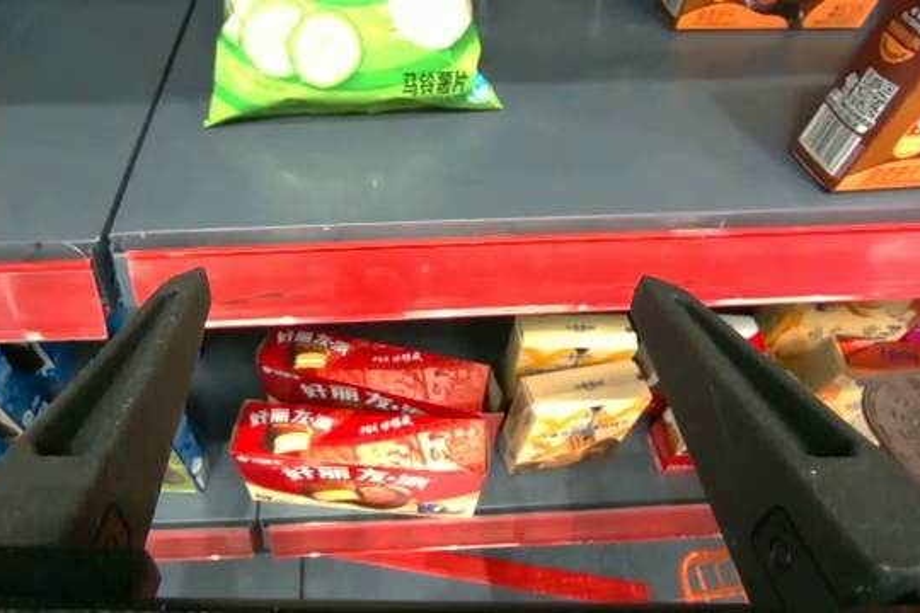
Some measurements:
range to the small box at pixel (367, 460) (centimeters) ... 50
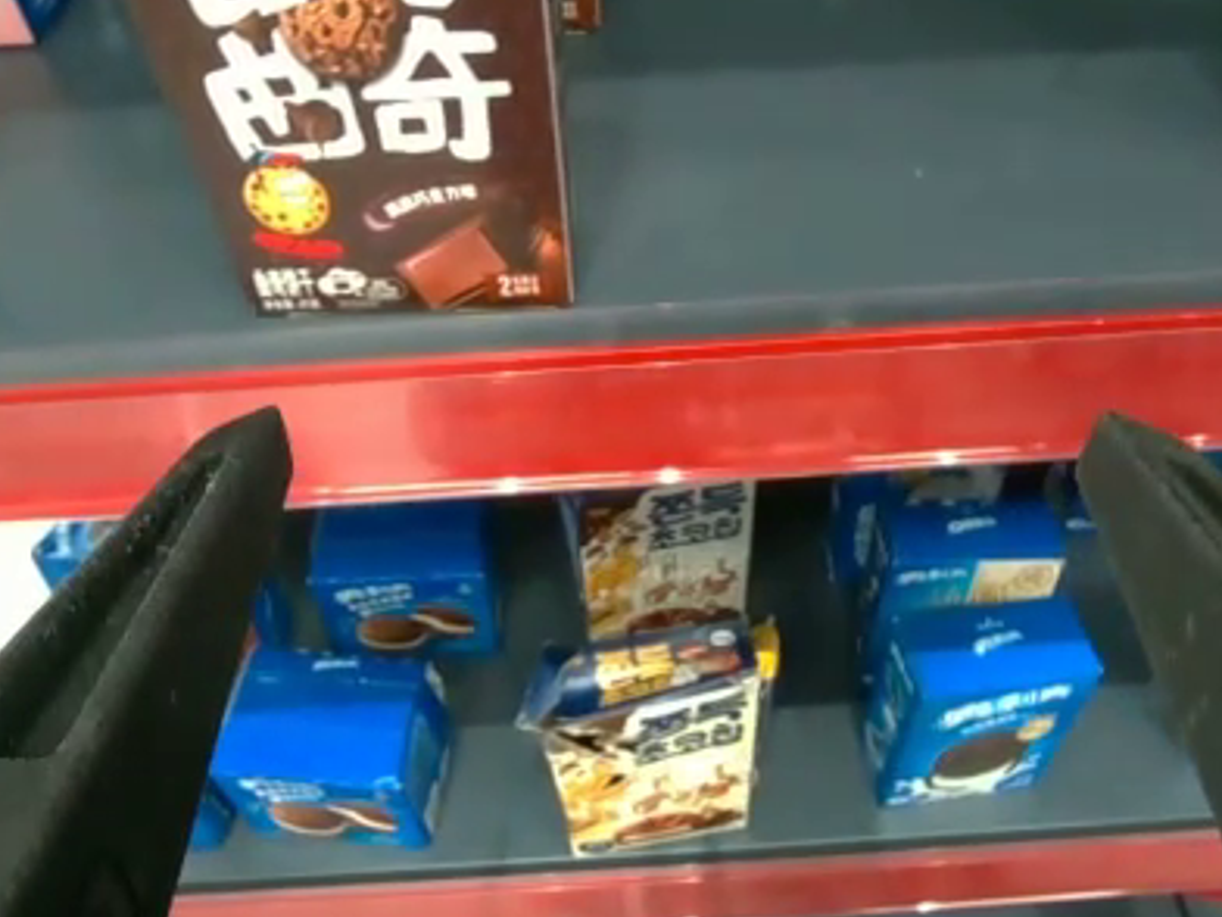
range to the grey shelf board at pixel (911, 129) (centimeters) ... 31
